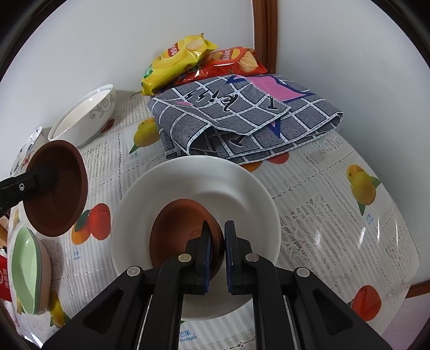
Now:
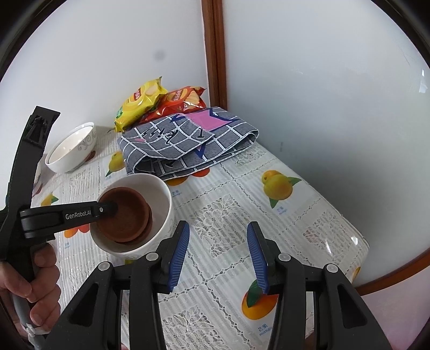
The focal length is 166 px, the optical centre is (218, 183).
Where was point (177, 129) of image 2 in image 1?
[237, 94]
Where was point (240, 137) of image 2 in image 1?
[327, 118]
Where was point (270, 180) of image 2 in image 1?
[356, 178]
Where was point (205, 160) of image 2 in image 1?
[285, 141]
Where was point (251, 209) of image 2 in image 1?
[344, 217]
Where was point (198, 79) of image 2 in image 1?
[243, 43]
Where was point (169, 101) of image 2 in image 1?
[216, 60]
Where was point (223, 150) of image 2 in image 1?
[307, 130]
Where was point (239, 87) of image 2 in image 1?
[294, 58]
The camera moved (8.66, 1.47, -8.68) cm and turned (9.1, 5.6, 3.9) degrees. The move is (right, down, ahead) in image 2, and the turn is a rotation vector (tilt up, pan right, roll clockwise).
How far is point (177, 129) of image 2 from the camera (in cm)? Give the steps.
In image 1: (237, 94)
Lens distortion: too large to triangulate
Estimated depth ≈ 34.5 cm
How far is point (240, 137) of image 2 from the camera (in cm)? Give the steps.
In image 1: (327, 118)
Lens distortion: too large to triangulate
Estimated depth ≈ 29.5 cm
